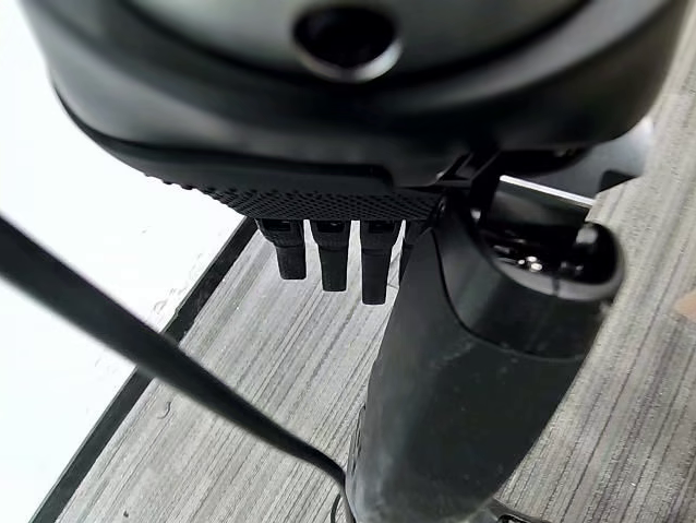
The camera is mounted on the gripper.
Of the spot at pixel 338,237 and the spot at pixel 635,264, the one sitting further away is the spot at pixel 635,264.
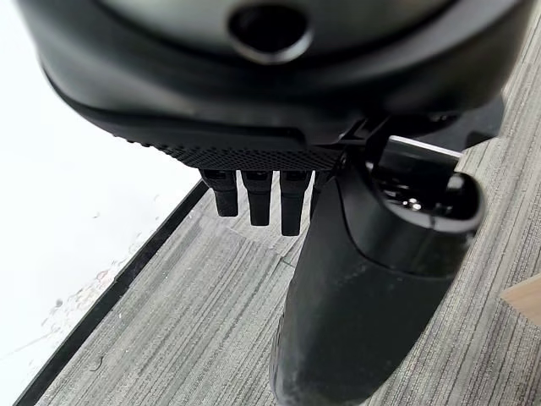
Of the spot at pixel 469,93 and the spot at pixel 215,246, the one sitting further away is the spot at pixel 215,246.
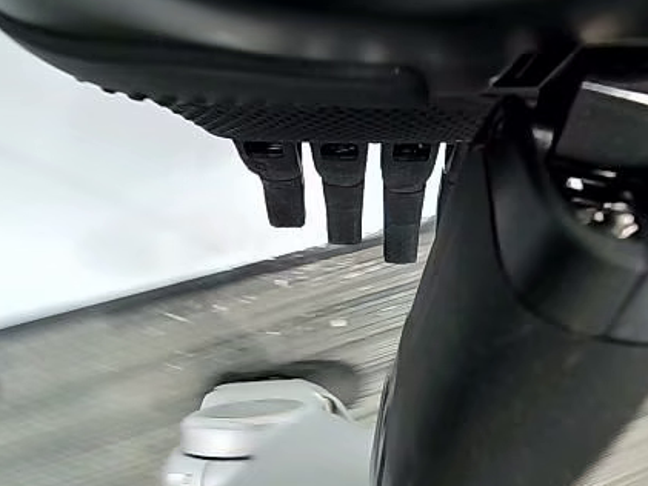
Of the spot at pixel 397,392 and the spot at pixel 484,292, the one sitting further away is the spot at pixel 397,392.
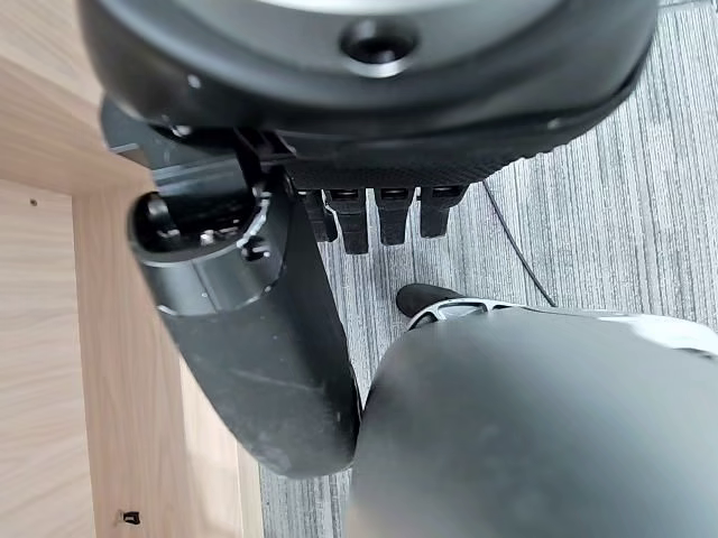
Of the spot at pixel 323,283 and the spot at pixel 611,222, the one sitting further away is the spot at pixel 611,222.
